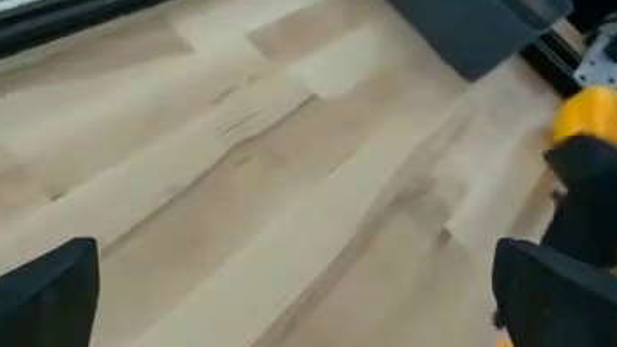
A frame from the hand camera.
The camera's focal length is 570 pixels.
depth from camera for the point at (2,99)
[A] 0.160 metres [B] 0.318 metres
B
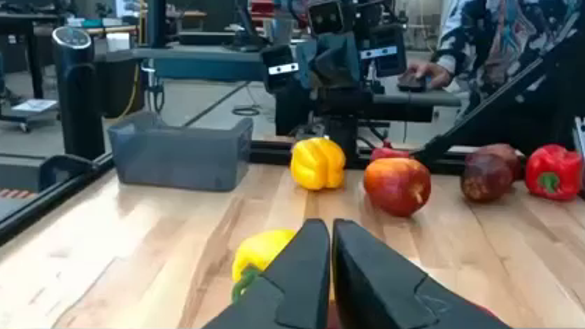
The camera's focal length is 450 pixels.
depth from camera for the point at (16,293)
[A] 0.688 metres [B] 0.407 metres
B
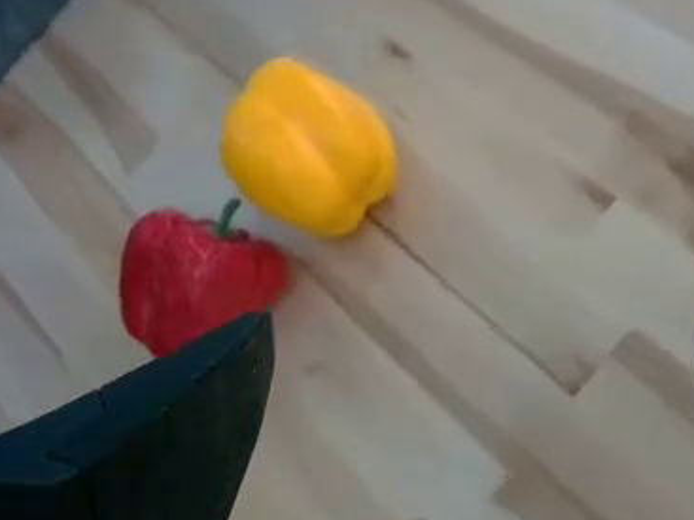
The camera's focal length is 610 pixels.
depth from camera for the point at (222,267)
[A] 0.107 metres [B] 0.298 metres [C] 0.150 metres [D] 0.212 metres
B
